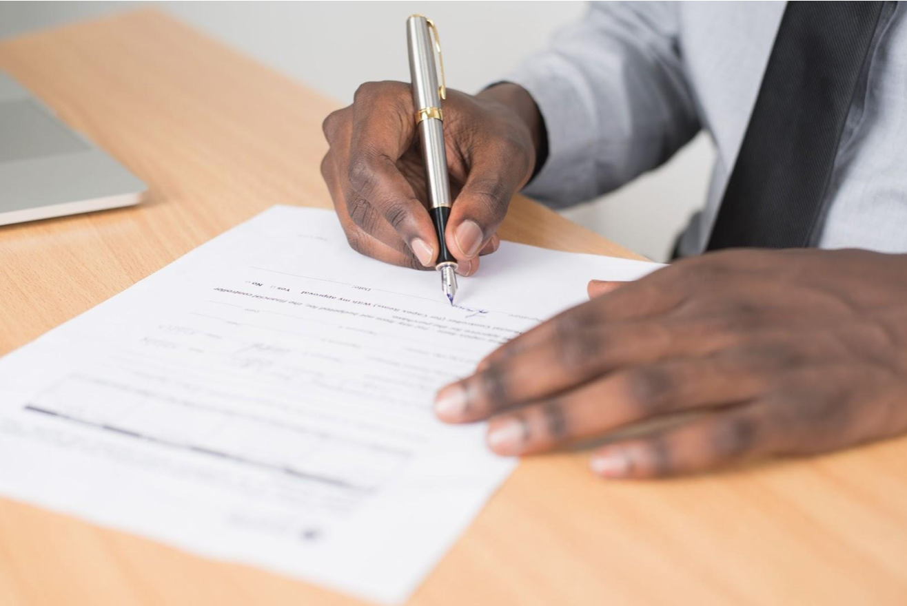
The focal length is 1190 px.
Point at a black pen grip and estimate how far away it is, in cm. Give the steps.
Pixel: (440, 233)
Edge pixels: (439, 206), (445, 262)
Size in pixels = √((445 − 439)² + (262 − 206)²) = 56 px
Physical size ≈ 2.3 cm
Depth = focal length × physical size / size in pixels = 1190 × 2.3 / 56 = 48.9 cm
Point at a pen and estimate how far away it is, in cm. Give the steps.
Pixel: (431, 134)
Edge pixels: (418, 14), (450, 303)
Size in pixels = √((450 − 418)² + (303 − 14)²) = 291 px
Physical size ≈ 12.7 cm
Depth = focal length × physical size / size in pixels = 1190 × 12.7 / 291 = 51.9 cm
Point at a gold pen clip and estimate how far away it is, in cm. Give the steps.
Pixel: (440, 58)
Edge pixels: (430, 19), (445, 98)
Size in pixels = √((445 − 430)² + (98 − 19)²) = 80 px
Physical size ≈ 3.7 cm
Depth = focal length × physical size / size in pixels = 1190 × 3.7 / 80 = 55.0 cm
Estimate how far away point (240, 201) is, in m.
0.59
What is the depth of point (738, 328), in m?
0.41
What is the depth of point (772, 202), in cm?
62.8
